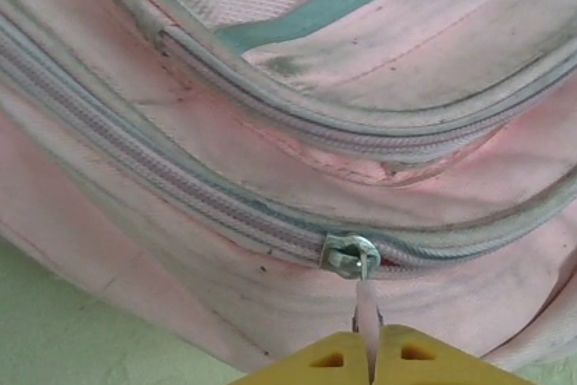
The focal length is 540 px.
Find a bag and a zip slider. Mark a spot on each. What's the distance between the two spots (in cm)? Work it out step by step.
Bag: pixel (514, 191), depth ~ 15.4 cm
Zip slider: pixel (350, 256), depth ~ 12.3 cm
Difference across the image ~ 4.8 cm
Depth difference = 15.4 - 12.3 = 3.1 cm
Distance = sqrt(difference across the image**2 + depth difference**2) = sqrt(4.8**2 + 3.1**2) = 5.7 cm
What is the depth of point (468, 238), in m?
0.139
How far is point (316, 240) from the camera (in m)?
0.124
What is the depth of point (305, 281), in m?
0.133
